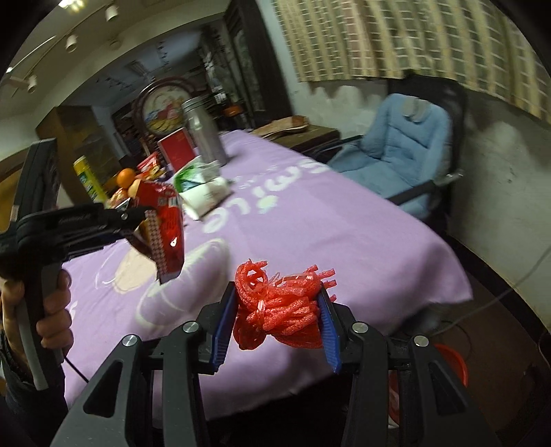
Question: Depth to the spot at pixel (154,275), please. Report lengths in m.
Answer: About 0.283 m.

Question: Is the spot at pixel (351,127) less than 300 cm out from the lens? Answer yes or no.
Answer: Yes.

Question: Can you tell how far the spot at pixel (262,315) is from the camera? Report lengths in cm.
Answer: About 10.0 cm.

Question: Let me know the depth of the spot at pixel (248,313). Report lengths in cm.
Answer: About 10.6 cm.

